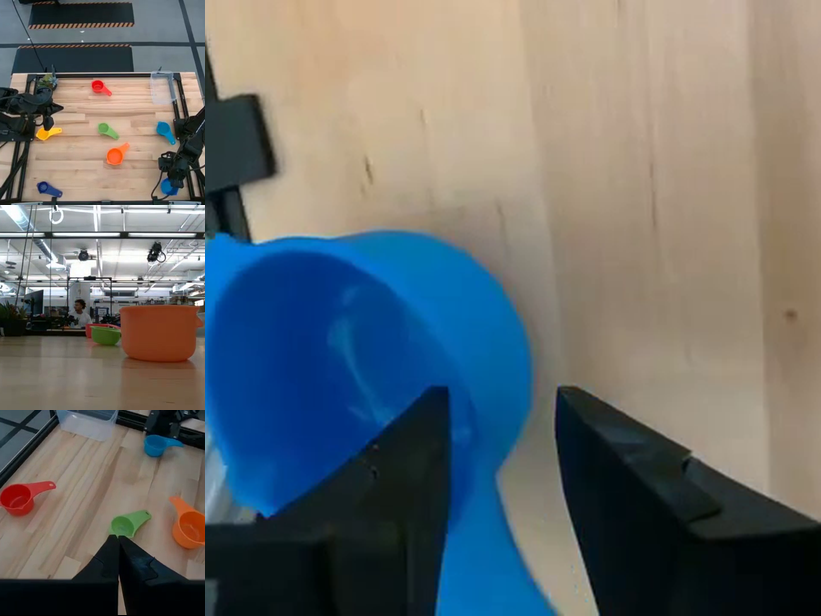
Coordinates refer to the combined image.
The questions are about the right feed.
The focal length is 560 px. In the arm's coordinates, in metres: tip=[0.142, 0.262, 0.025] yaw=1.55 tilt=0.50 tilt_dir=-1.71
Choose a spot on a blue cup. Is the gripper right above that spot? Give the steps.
Blue cup: pixel (358, 370)
Where the gripper would land: (574, 342)
Gap right in the image ≈ -0.062 m
Gap up in the image ≈ -0.016 m
Image right, in the arm's axes = (cos(yaw), sin(yaw)) = (cos(1.55), sin(1.55)) = (0.021, 1.000)
Image up, in the arm's axes = (-sin(yaw), cos(yaw)) = (-1.000, 0.021)
Move = gap right · image right + gap up · image up = -0.062 · (0.021, 1.000) + (-0.016) · (-1.000, 0.021) = (0.015, -0.062) m
New position = tip + move = (0.142, 0.262) + (0.015, -0.062) = (0.157, 0.200) m
Distance to move = √(0.015² + (-0.062)²) = 0.064 m
Lined up (within 0.02 m)? 0.064 ≥ 0.02, so no
